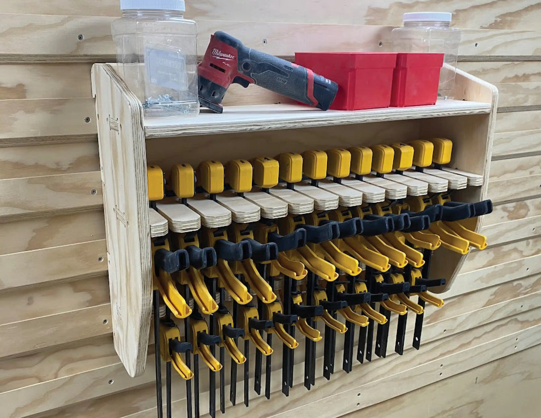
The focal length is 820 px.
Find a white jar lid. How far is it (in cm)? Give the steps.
Position in the image: (427, 17)
Edges: (402, 18), (452, 15)
Size in pixels = sqrt((452 - 402)^2 + (18 - 15)^2) = 50 px
True size ≈ 10.3 cm
Distance = focal length * true size / size in pixels = 820 * 10.3 / 50 = 168.9 cm
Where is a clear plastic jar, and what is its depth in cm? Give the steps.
Position in the image: (430, 42)
Edges: (409, 13), (453, 86)
Size in pixels = sqrt((453 - 409)^2 + (86 - 13)^2) = 85 px
True size ≈ 18.3 cm
Distance = focal length * true size / size in pixels = 820 * 18.3 / 85 = 176.5 cm
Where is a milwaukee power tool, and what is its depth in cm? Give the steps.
Position in the image: (258, 73)
Edges: (199, 63), (337, 90)
Size in pixels = sqrt((337 - 199)^2 + (90 - 63)^2) = 141 px
True size ≈ 24.9 cm
Distance = focal length * true size / size in pixels = 820 * 24.9 / 141 = 144.8 cm
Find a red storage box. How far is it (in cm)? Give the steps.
Position in the image: (354, 76)
Edges: (295, 58), (390, 88)
Size in pixels = sqrt((390 - 295)^2 + (88 - 58)^2) = 100 px
True size ≈ 18.6 cm
Distance = focal length * true size / size in pixels = 820 * 18.6 / 100 = 152.5 cm
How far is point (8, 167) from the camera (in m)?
1.440
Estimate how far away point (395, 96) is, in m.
1.568
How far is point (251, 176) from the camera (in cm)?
151.0
